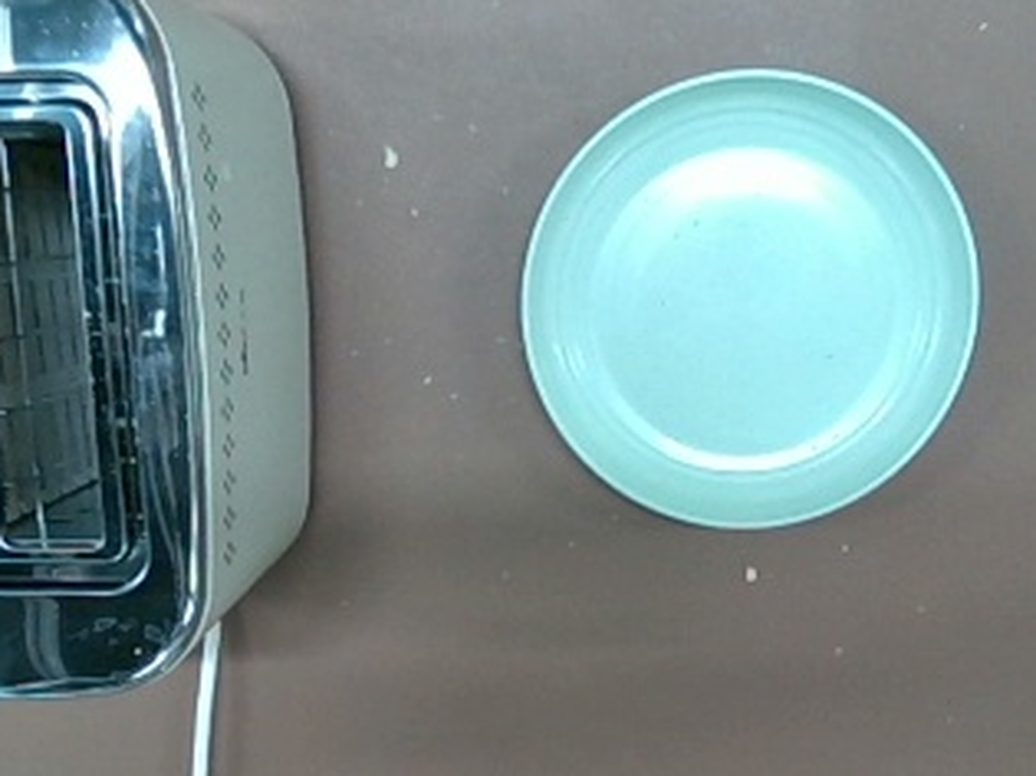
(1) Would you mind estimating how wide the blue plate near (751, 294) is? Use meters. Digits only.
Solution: 0.198
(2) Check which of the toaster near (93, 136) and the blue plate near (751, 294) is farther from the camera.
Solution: blue plate
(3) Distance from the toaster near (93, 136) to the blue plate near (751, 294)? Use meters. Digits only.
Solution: 0.292
